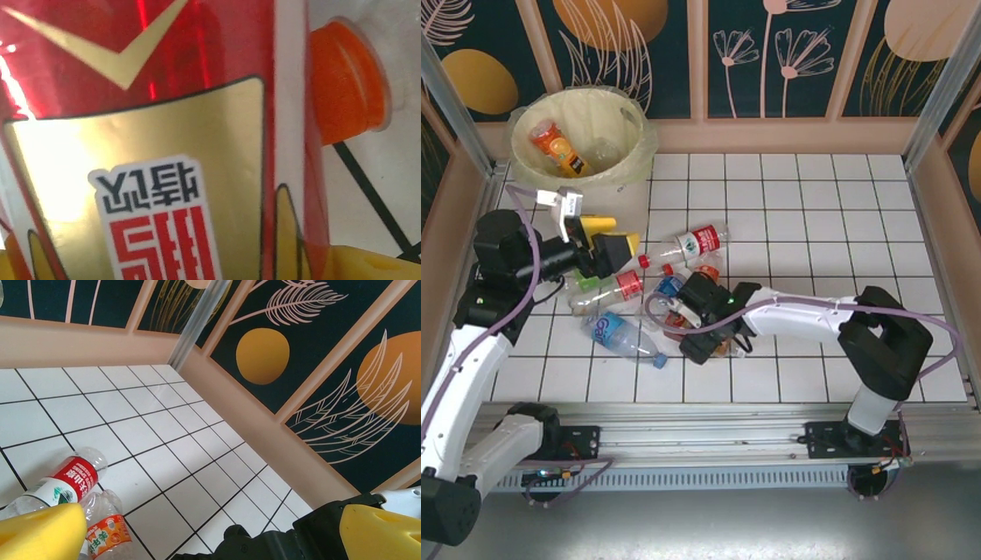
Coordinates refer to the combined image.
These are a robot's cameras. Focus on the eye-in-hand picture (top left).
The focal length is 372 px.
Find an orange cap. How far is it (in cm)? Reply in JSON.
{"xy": [348, 84], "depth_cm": 8.8}
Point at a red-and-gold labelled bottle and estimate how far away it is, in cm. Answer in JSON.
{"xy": [141, 137], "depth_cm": 5.4}
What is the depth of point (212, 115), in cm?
5.5
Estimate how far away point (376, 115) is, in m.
0.090
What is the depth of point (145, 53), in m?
0.053
